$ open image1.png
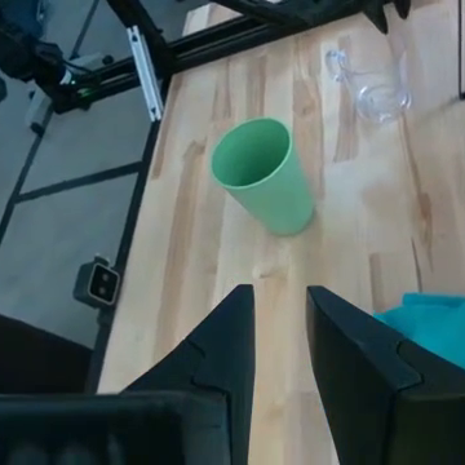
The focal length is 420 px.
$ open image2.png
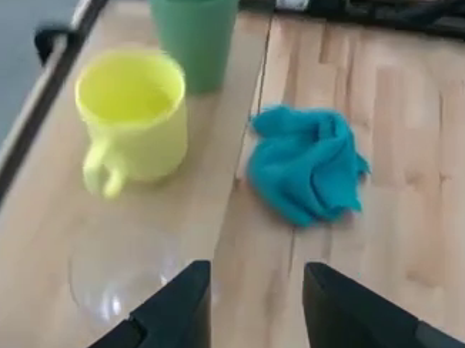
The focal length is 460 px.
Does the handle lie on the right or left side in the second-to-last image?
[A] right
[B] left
[A]
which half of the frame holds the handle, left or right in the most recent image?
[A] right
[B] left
[B]
